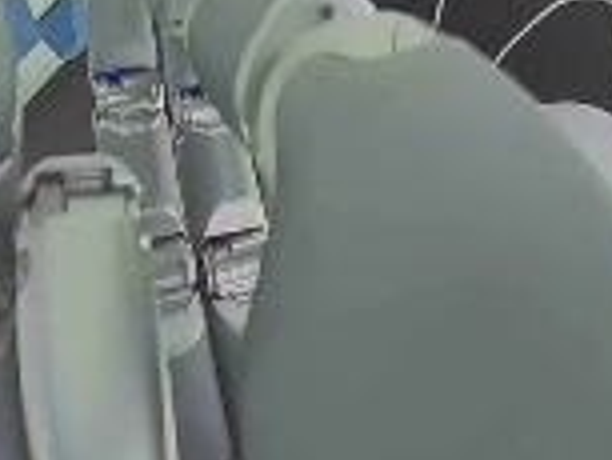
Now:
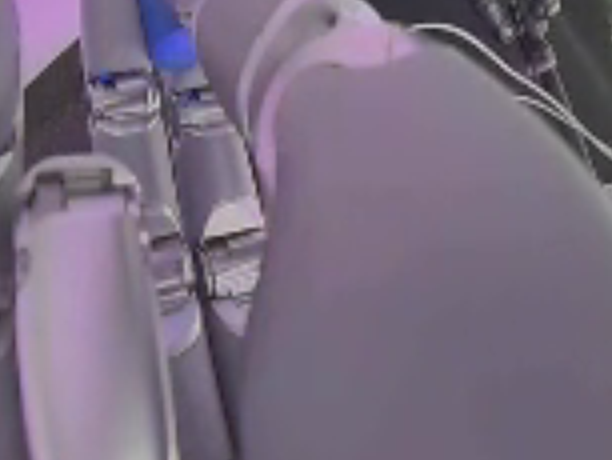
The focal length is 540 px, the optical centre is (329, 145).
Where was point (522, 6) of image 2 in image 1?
out of view
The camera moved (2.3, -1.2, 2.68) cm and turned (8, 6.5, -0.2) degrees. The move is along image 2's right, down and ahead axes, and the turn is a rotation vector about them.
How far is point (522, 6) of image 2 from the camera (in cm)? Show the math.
In image 1: out of view, so can't triangulate
Depth by eye ≈ 67.0 cm
